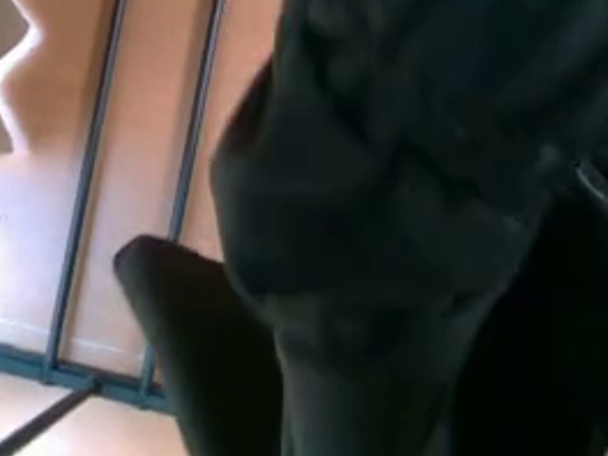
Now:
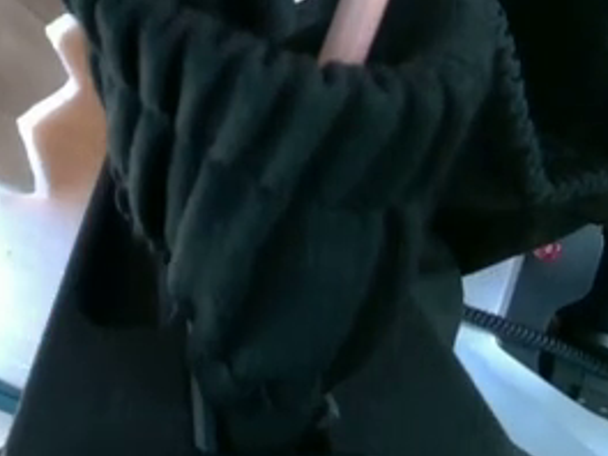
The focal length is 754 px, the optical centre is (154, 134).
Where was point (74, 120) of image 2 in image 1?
[41, 72]
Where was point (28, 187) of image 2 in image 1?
[6, 147]
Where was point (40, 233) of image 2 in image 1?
[31, 191]
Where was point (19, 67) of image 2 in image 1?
out of view
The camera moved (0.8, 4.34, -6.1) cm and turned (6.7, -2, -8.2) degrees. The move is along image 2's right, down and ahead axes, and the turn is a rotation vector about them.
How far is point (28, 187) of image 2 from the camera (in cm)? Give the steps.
Same point in image 1: (6, 147)
Lens distortion: small
Without the rotation = (6, 147) rotated by (-6.7, 2, 8.2) degrees = (25, 216)
Parallax in y = 216 − 187 = 29 px
Pixels from centre = 216 − 134 = 82 px
Depth = (focal length × move down − pixels from centre × move ahead) / parallax = (754 × 4.34 − 82 × (-6.1)) / 29 = (3272.36 − (-500.2)) / 29 = 3772.56 / 29 = 130.1 cm
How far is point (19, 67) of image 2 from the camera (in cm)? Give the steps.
Same point in image 1: out of view, so can't triangulate
Depth ≈ 119.7 cm
